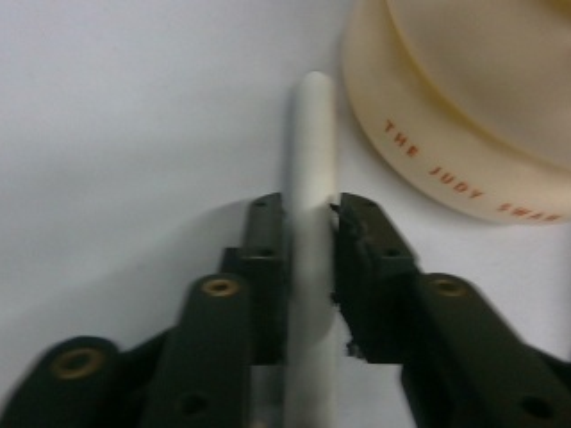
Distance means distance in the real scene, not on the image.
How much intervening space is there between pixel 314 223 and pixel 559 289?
0.277 feet

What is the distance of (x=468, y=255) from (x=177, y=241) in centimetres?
8.7

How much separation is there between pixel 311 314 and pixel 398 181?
0.193 feet

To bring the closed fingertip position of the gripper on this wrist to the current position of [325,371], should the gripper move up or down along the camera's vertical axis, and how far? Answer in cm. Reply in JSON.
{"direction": "down", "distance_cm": 2.7}

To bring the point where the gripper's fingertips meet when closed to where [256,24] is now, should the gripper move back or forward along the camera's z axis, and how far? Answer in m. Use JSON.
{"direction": "forward", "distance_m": 0.023}

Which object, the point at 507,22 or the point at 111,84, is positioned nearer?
the point at 507,22

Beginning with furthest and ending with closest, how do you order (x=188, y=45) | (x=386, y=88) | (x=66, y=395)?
(x=188, y=45)
(x=386, y=88)
(x=66, y=395)

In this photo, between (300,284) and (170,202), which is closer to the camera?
(300,284)

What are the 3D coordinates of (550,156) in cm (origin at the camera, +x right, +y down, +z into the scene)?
(5.6, -1.2, 8.3)

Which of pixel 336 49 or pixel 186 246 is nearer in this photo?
pixel 186 246

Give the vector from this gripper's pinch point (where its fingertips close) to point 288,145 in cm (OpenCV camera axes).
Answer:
(-0.6, -2.9, 0.9)

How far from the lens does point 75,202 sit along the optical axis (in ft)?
0.34

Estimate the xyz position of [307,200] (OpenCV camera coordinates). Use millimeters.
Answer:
(5, -3, 96)

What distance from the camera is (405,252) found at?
0.08 meters

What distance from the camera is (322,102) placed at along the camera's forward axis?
122mm

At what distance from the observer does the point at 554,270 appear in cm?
12.3

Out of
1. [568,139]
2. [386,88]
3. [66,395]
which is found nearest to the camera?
[66,395]

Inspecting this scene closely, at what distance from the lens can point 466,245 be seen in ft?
0.40

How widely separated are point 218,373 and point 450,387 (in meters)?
0.03

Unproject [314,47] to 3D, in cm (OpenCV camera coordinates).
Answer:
(1.0, -5.9, 13.7)

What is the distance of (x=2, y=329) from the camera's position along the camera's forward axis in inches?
3.61

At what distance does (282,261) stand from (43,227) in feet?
0.23

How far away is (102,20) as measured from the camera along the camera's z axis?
0.13m

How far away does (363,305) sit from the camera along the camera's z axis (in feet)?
0.25

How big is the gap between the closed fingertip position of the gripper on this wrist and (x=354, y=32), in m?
0.06

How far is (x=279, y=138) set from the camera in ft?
0.40
